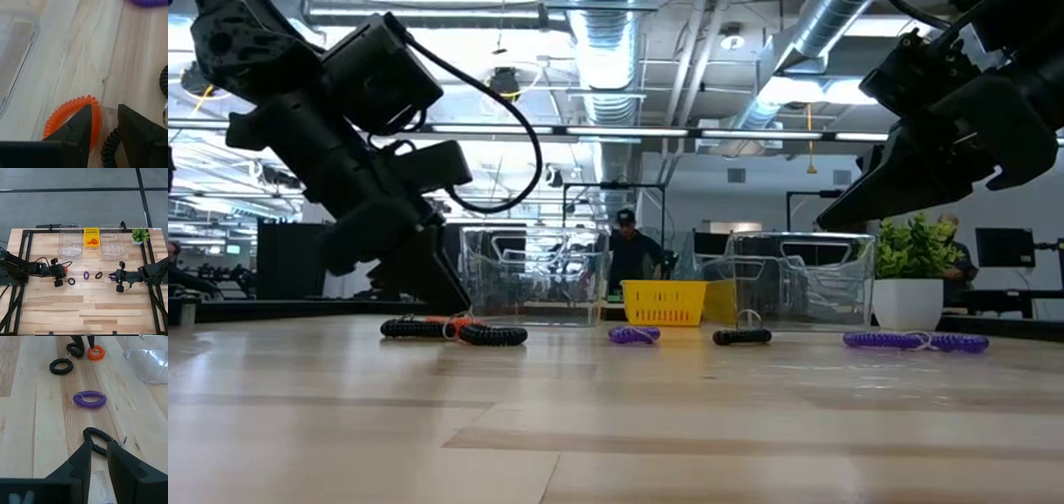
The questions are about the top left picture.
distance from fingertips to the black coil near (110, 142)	2.6 cm
